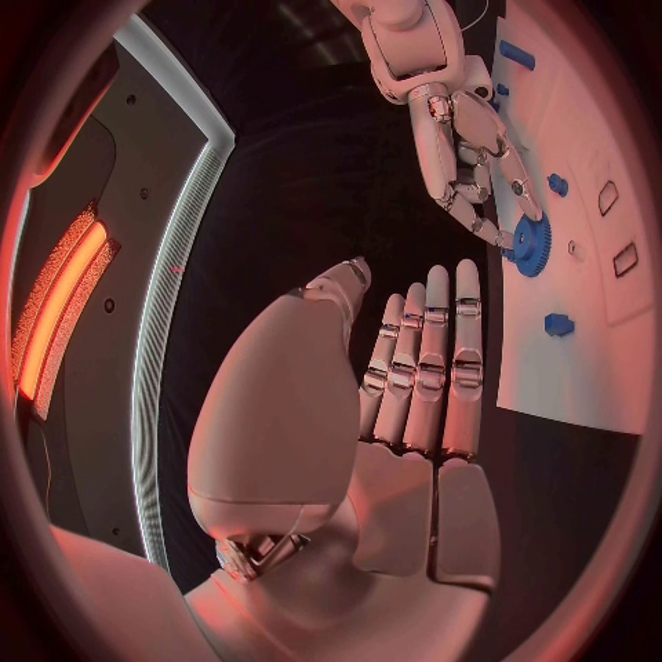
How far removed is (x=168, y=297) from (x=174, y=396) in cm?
60.5

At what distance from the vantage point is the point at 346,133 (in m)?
0.81

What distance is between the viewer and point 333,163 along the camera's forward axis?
2.609 feet

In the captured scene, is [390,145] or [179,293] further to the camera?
[179,293]

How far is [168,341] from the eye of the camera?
1.08 m

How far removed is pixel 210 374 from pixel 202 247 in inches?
30.48

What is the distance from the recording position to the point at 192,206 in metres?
1.17

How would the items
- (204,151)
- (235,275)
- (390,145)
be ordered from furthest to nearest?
(204,151), (235,275), (390,145)

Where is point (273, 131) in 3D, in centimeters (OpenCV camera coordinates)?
(-46.1, -121.4, 107.3)

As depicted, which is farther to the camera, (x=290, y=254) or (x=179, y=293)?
(x=179, y=293)

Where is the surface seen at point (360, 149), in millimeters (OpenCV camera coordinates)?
(130, -717, 756)

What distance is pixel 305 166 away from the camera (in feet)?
2.82

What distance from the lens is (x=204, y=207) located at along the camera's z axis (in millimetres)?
1240

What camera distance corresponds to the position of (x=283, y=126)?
1044mm

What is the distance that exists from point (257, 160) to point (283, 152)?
25.0 centimetres

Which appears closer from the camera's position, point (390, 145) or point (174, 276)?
point (390, 145)

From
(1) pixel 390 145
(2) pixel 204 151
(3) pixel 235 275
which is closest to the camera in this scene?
(1) pixel 390 145

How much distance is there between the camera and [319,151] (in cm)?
84.8

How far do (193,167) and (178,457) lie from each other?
6.035ft

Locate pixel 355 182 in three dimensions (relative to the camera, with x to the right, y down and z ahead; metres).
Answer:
(0.092, -0.525, 0.730)

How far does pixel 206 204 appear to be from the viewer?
1.25 meters

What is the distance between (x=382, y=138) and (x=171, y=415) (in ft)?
6.07

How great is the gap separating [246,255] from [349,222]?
0.56 m
